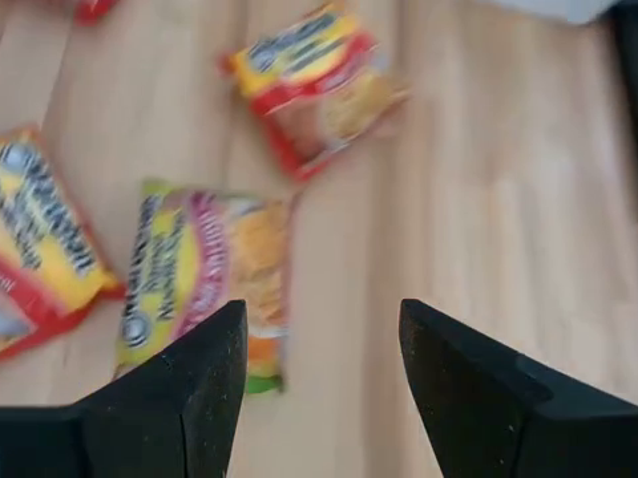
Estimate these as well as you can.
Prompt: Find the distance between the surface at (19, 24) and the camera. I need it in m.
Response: ~0.316 metres

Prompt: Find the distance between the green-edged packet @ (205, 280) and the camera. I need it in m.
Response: ~0.255 metres

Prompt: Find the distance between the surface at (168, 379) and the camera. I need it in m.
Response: ~0.063 metres

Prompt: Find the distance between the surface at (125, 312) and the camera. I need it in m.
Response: ~0.245 metres

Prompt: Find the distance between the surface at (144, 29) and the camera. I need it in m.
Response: ~0.344 metres

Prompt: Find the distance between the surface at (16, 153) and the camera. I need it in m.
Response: ~0.252 metres

